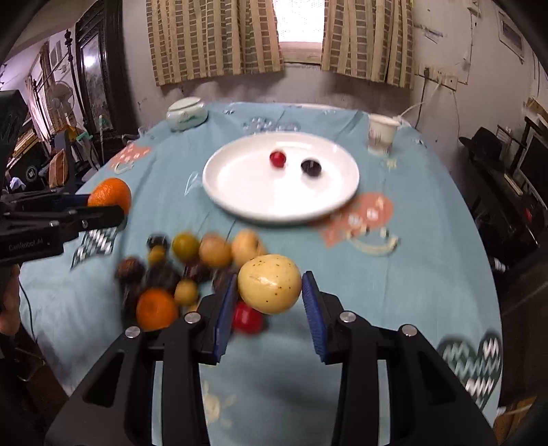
(1) Turning the photo upside down by spinning it 180 degrees, on which side would the mandarin at column 110, row 194 appear, left or right?
Solution: right
(2) After turning this image a quarter turn counterclockwise, is the speckled yellow fruit at column 270, row 284 above or below the mandarin at column 110, row 194?
Solution: above
